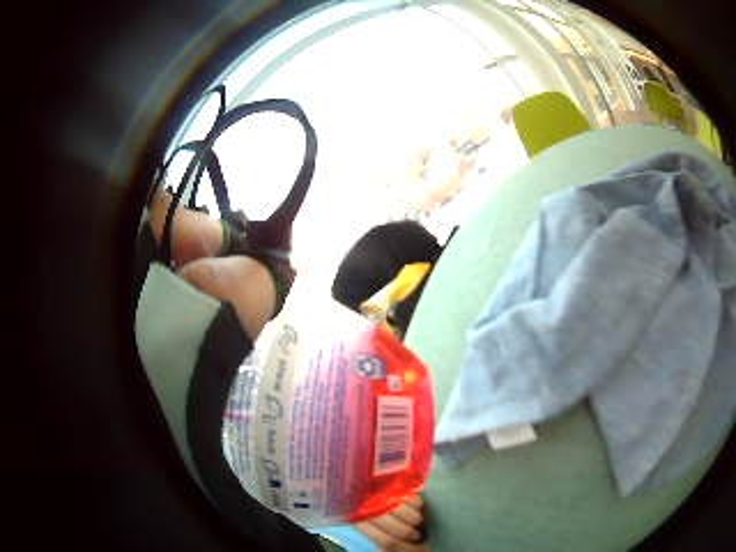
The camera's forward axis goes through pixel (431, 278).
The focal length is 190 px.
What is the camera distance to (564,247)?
13.6 centimetres

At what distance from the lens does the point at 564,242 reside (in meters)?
0.136

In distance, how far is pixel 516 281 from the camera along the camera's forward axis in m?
0.170
